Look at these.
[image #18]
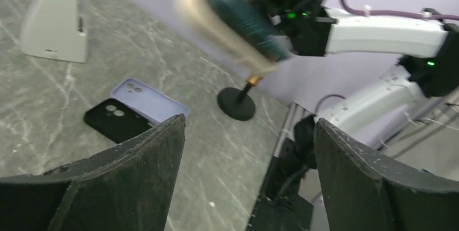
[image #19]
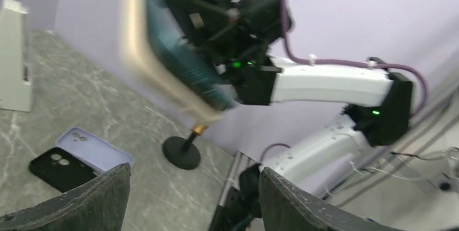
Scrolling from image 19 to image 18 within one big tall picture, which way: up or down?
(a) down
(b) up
a
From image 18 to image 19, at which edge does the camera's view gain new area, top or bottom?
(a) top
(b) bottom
a
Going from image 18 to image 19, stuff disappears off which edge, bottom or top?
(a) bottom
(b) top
a
